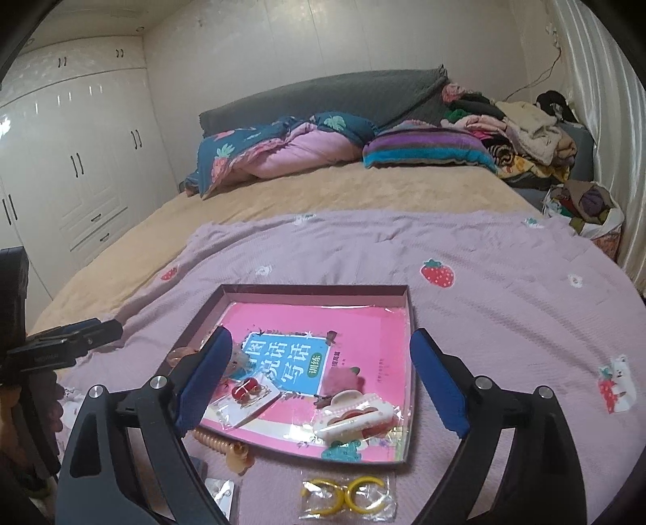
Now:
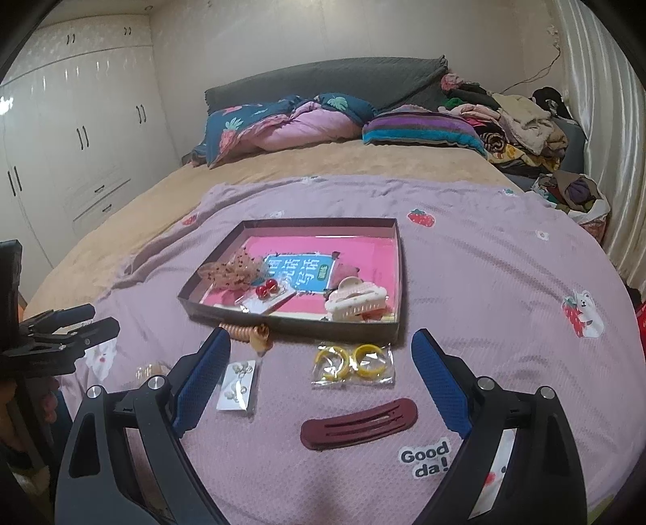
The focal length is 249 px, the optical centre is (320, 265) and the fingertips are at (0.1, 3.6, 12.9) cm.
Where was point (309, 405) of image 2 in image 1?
out of view
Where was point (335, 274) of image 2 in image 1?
[329, 377]
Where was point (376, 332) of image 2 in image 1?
[377, 467]
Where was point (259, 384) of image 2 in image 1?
[239, 508]
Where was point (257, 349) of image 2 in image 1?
[235, 470]
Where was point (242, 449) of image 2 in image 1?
out of view
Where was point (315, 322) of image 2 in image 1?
[302, 451]
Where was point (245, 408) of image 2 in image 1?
out of view
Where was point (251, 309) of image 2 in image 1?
[228, 416]
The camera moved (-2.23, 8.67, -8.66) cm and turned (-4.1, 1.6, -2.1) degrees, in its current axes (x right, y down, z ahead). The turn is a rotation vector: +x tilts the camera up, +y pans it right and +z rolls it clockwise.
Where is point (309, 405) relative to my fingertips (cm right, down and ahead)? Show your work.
Match in image 1: out of view, so can't triangulate
Depth ≈ 21.7 cm
Right of the camera ≈ -1.2 cm
Down from the camera ≈ 13.8 cm
Offset = (right, down, depth) − fingertips = (-1.2, 13.8, 21.7) − (0.1, 3.6, 12.9) = (-1.3, 10.2, 8.8) cm
Is that point where the fingertips would close? no
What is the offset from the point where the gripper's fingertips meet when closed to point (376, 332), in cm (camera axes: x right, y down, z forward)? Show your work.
Match in image 1: (377, 467)
Lens distortion: too large to triangulate
Depth ≈ 25.1 cm
Right of the camera ≈ 5.9 cm
Down from the camera ≈ 7.1 cm
Offset = (right, down, depth) − fingertips = (5.9, 7.1, 25.1) − (0.1, 3.6, 12.9) = (5.8, 3.5, 12.2) cm
Is that point where the fingertips would close? no
